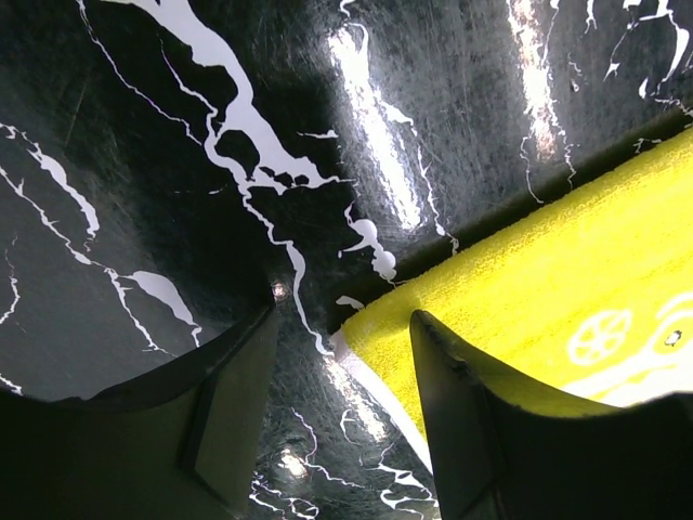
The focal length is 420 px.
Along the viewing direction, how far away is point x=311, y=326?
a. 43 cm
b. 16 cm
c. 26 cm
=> b
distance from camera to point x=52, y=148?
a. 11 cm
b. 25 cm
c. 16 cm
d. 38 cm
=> a
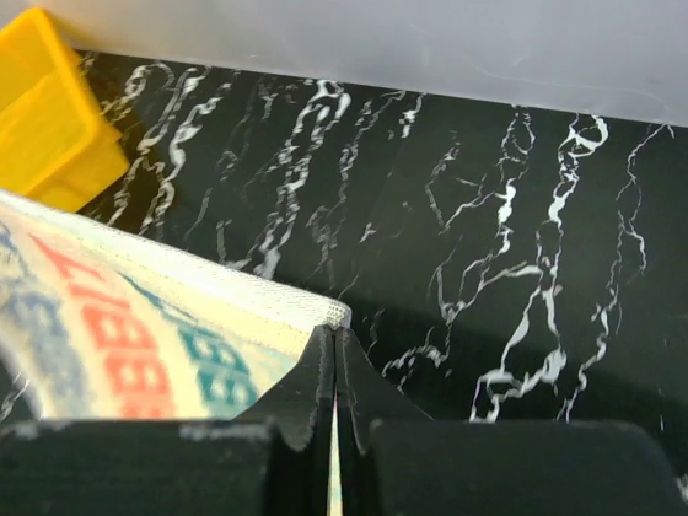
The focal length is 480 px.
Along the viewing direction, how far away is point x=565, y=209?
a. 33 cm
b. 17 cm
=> a
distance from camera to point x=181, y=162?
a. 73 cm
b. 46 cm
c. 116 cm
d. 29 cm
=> b
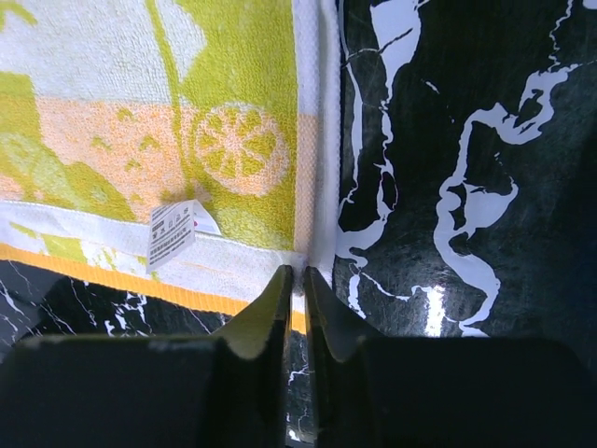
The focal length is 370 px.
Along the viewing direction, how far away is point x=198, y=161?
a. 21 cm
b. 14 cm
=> b
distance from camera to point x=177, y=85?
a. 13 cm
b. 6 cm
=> a
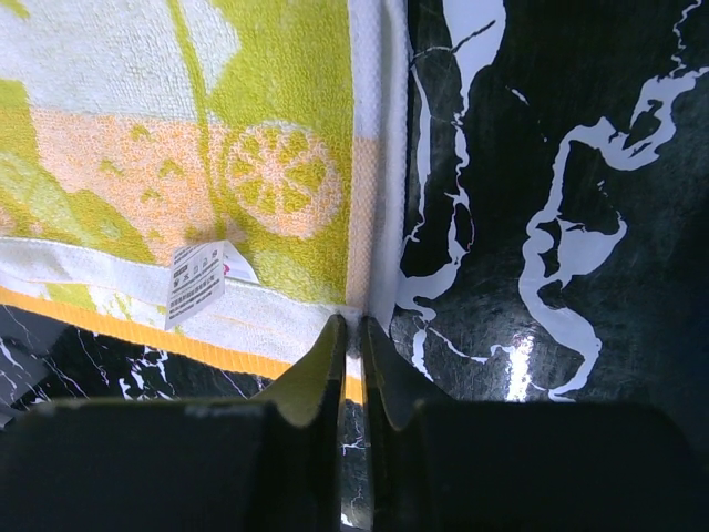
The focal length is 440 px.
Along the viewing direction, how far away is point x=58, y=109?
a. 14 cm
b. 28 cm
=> a
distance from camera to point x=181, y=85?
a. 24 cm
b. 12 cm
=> b
